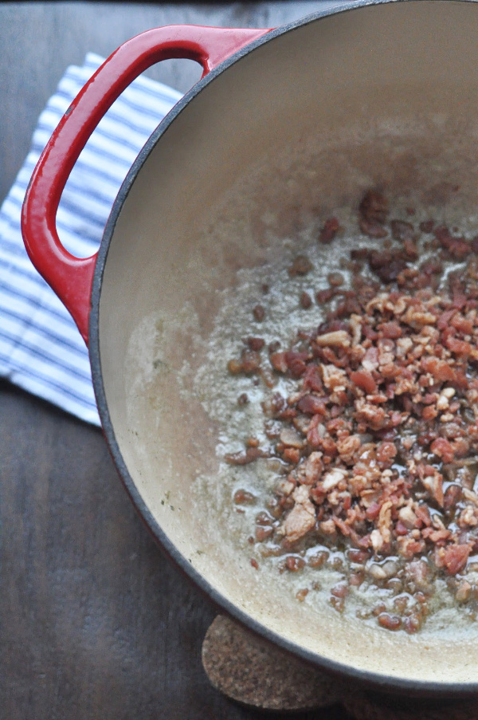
Estimate how far the pot handle located at (79,133) lies from the cork trivet located at (263,670) in the physical scene. Give it in inches. -> Roughly 9.6 inches.
Less than 10 inches from the camera: is that where point (324,64) is? (Y/N) -> N
Tell me how much more distant point (390,383) is than the pot handle located at (79,133). Give it in inches. -> Point (390,383) sits 3.2 inches further back.
Tell me the distance from the camera to the cork trivet located at (263,670). Give it in inches. -> Roughly 18.4 inches from the viewpoint.
What's the range from the camera to point (440,511)? Give it in inches. -> Point (440,511) sits about 18.6 inches away.
Less than 50 inches between the lens and point (225,316)? (Y/N) -> Y
